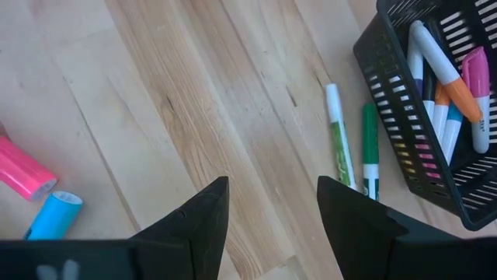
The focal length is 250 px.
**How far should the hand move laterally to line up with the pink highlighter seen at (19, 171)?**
141 mm to the left

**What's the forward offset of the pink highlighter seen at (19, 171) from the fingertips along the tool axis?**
31 mm

